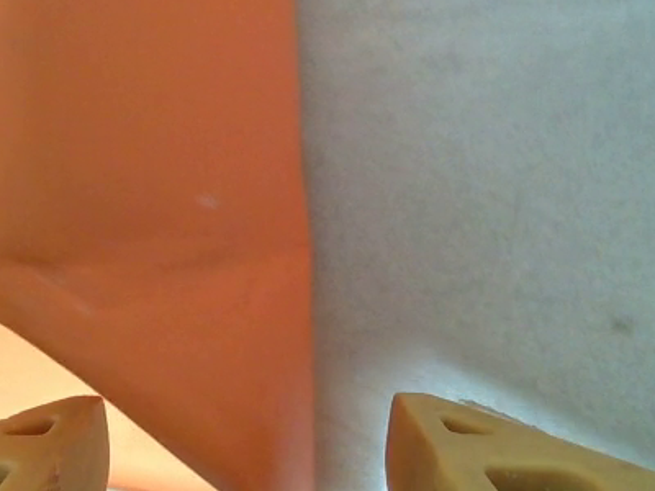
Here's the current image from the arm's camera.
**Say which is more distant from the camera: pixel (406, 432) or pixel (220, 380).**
pixel (220, 380)

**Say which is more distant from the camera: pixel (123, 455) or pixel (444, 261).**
pixel (123, 455)

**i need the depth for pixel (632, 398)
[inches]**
4.0 inches

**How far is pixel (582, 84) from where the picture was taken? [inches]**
3.8 inches

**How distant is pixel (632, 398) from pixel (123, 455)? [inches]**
3.9 inches

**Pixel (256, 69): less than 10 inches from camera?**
yes

